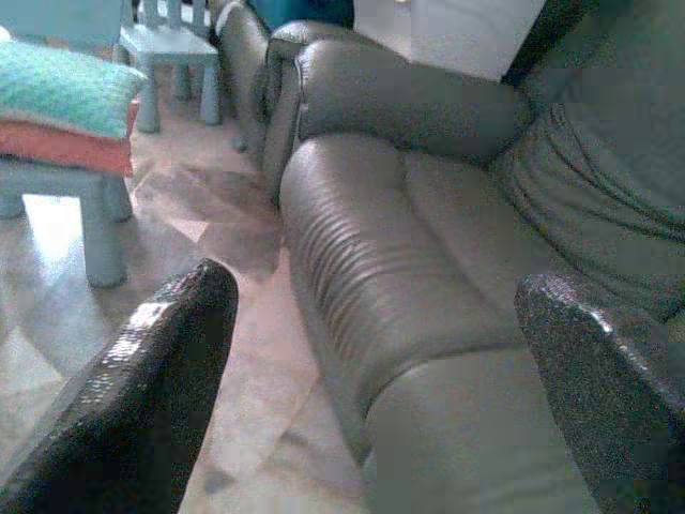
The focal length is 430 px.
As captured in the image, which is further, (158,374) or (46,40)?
(46,40)

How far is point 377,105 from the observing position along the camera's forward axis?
36.86 inches

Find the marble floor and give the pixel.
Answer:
(226, 397)

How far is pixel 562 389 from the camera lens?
0.084 metres

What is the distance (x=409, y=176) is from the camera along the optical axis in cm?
92.9

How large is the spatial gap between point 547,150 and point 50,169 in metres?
1.062

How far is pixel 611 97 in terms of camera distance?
35.79 inches

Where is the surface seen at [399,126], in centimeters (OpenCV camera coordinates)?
(12.4, -27.6, 97.1)

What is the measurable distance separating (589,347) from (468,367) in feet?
1.679

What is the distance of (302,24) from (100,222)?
0.705 metres

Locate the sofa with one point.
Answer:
(428, 278)

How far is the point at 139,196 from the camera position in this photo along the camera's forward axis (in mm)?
1360

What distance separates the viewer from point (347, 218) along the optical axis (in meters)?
0.749

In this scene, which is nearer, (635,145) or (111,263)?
(635,145)

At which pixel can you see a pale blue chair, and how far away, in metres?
(91, 220), 0.956 metres

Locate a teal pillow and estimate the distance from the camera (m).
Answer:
[59,87], 0.821 m

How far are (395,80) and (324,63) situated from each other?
0.161 meters

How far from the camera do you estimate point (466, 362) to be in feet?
1.835

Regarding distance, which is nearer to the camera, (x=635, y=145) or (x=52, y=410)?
(x=52, y=410)

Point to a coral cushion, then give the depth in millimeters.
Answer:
(64, 145), 858 millimeters

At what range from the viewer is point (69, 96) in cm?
82.3

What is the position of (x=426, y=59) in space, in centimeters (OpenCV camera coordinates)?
(19.8, -45.9, 104.3)
